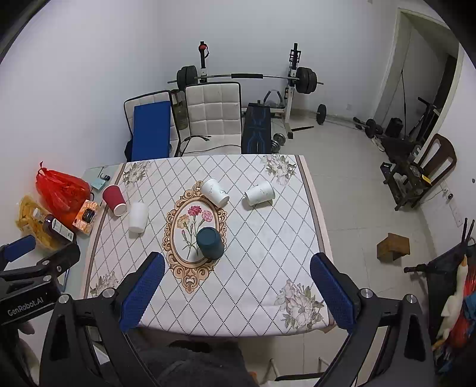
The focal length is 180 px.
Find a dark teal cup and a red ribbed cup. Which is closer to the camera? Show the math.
Dark teal cup: at (210, 243), depth ≈ 46.0 cm
Red ribbed cup: at (115, 199), depth ≈ 59.4 cm
Comparison: 46.0 < 59.4
Closer: dark teal cup
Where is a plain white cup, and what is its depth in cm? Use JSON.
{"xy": [138, 216], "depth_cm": 56.0}
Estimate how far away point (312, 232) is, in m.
0.581
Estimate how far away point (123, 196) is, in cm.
63.8
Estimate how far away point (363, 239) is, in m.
1.293
